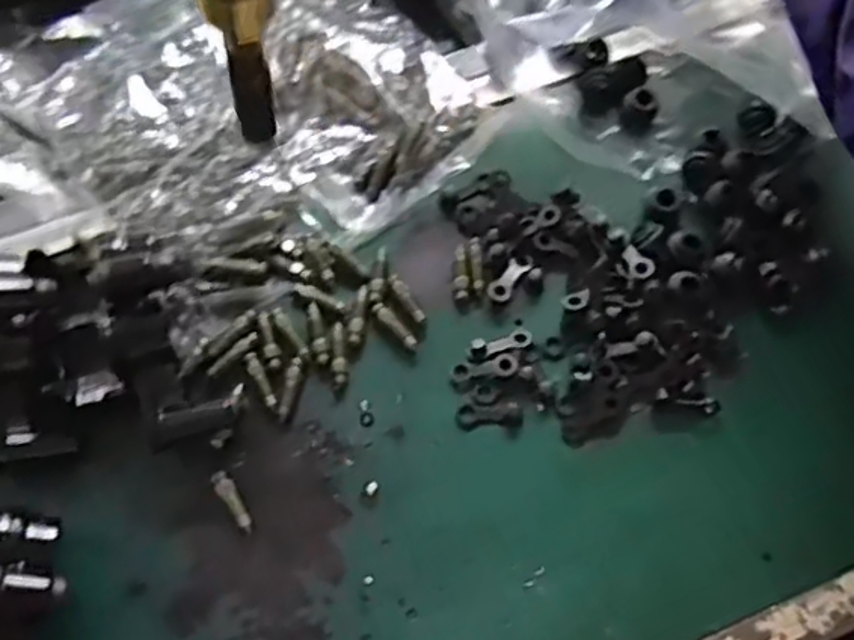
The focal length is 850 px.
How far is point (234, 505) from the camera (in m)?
0.361
